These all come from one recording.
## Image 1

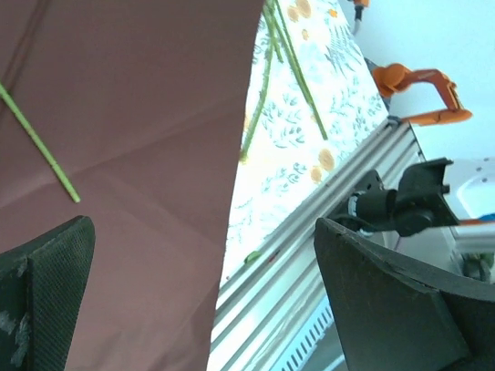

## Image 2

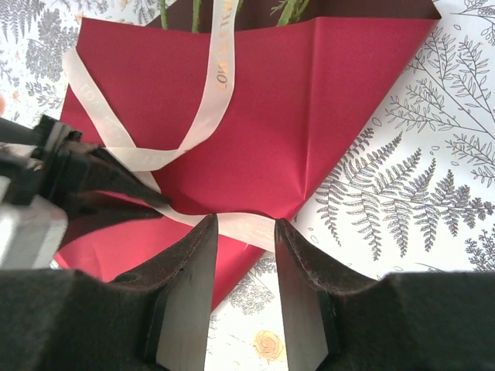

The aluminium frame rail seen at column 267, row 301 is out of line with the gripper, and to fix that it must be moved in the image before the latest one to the left.
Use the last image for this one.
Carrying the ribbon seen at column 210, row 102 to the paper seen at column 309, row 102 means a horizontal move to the right in the frame.
